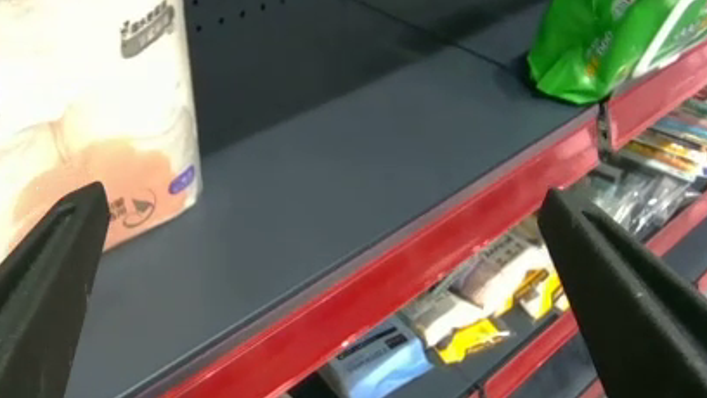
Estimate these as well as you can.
The 3D distance between the spot at pixel (x=340, y=61) and the spot at pixel (x=454, y=45) comes to 110 mm.
The estimated distance from the matching tissue pack @ (x=9, y=101) to the grey shelf @ (x=357, y=206) is 209 mm.
From where the picture was taken, the grey shelf @ (x=357, y=206) is about 373 mm away.
From the spot at pixel (x=108, y=37) to the spot at pixel (x=201, y=243) it is 132 mm.
Between the spot at pixel (x=340, y=61) and the spot at pixel (x=108, y=37), the one more in the foreground is the spot at pixel (x=108, y=37).
The 3D distance between the spot at pixel (x=104, y=284) and the spot at pixel (x=697, y=70) comes to 549 mm.
The matching tissue pack @ (x=9, y=101) lies at roughly 243 mm from the camera.
